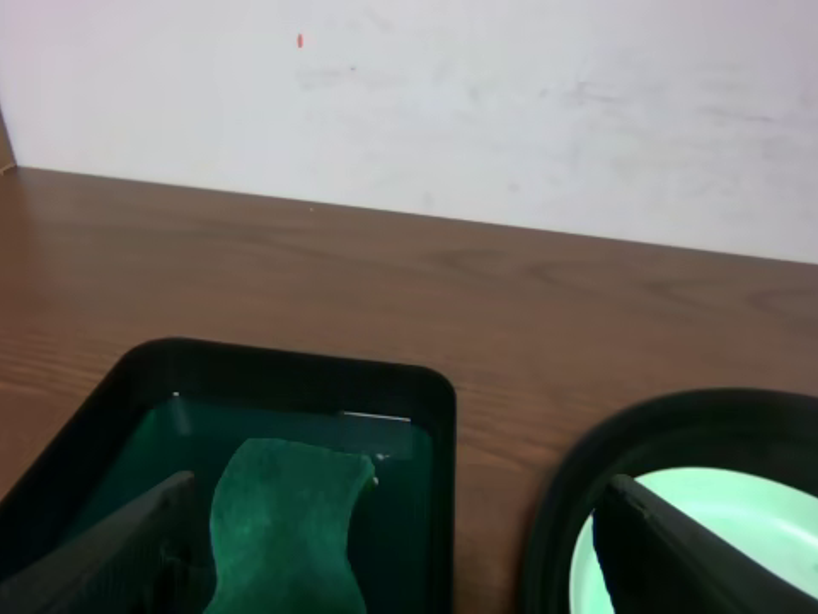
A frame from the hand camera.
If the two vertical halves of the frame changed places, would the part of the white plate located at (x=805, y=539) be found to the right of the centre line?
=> no
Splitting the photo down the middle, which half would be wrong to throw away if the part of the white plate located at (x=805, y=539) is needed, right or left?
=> right
